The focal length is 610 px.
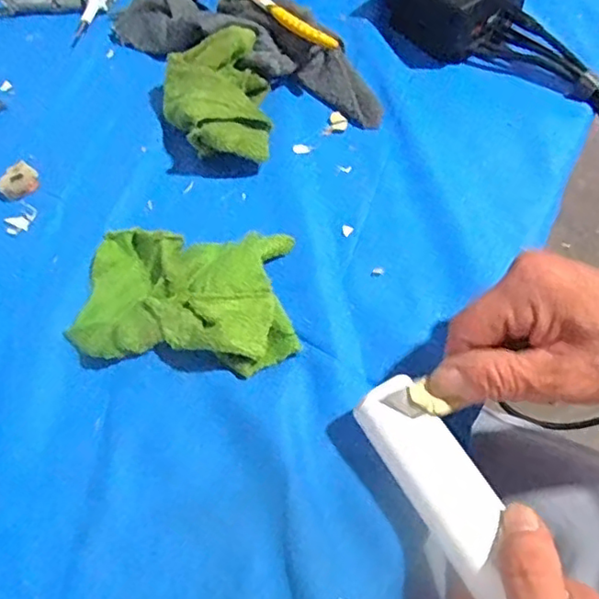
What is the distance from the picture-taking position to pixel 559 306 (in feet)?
0.890

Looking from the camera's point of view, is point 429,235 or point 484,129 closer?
point 429,235

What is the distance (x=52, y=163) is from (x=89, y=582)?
0.273m

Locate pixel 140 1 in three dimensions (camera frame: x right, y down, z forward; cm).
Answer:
(-12.5, -23.4, 48.0)

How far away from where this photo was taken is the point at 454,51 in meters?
0.457

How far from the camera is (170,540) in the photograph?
12.23 inches

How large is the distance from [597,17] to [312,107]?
23.0 cm

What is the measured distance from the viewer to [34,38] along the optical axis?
1.609 ft

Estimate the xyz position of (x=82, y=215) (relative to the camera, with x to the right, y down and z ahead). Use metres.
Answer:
(-0.144, -0.056, 0.404)

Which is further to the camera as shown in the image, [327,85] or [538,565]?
[327,85]

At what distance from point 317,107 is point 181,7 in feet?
0.456

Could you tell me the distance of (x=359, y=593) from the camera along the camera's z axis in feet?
0.948

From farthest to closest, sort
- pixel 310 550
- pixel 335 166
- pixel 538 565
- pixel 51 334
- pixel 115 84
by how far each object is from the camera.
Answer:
pixel 115 84 > pixel 335 166 > pixel 51 334 > pixel 310 550 > pixel 538 565

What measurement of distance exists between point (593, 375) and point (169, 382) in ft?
0.714

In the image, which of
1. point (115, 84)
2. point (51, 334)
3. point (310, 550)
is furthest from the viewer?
point (115, 84)

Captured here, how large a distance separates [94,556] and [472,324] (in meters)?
0.220

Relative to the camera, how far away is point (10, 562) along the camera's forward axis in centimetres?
30.8

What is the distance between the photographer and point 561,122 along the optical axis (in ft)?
1.378

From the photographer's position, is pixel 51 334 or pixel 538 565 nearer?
pixel 538 565

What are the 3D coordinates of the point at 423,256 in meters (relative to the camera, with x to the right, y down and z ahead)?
(0.077, -0.026, 0.378)

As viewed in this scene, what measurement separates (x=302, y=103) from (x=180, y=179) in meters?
0.105

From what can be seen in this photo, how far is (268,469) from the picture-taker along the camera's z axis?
12.58 inches

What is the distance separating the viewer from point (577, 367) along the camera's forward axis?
26.8 cm
